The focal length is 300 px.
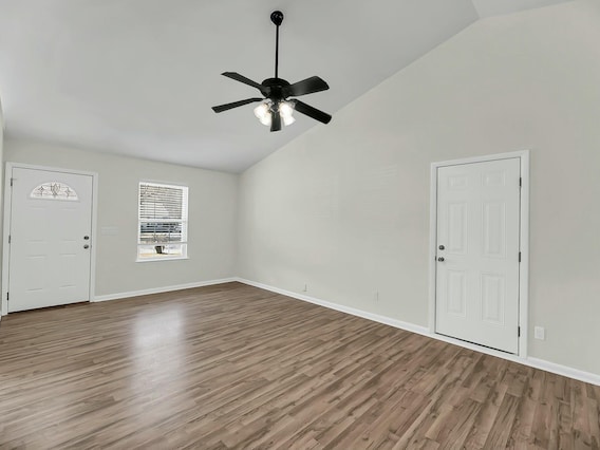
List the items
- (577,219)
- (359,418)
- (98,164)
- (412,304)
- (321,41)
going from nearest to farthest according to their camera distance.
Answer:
1. (359,418)
2. (577,219)
3. (321,41)
4. (412,304)
5. (98,164)

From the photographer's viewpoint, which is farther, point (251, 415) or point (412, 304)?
point (412, 304)

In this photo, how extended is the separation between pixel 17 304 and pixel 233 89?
14.2ft

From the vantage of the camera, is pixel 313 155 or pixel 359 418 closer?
pixel 359 418

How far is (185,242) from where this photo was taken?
20.1 ft

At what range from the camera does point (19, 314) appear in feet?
14.0

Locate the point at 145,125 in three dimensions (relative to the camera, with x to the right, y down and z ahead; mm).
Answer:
(-2195, -1418, 4279)

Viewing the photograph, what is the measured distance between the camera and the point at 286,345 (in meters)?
3.34

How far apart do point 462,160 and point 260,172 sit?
3.96m

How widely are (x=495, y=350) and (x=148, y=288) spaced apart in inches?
216

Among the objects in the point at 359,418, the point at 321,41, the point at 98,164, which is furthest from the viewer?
the point at 98,164

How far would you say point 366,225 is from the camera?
4.37 meters

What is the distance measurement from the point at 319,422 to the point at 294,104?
251 centimetres

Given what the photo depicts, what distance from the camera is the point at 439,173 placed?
11.9 feet

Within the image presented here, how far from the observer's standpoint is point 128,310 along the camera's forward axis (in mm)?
4574

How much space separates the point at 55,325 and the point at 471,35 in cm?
611

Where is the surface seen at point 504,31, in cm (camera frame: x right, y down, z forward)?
(216, -205, 312)

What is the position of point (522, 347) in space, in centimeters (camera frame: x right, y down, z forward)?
(224, 123, 298)

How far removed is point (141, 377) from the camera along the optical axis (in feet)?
8.60

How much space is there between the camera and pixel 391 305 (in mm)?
4045

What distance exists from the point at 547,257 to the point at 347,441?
8.41ft

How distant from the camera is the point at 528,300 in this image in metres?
2.97

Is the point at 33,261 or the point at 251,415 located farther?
the point at 33,261
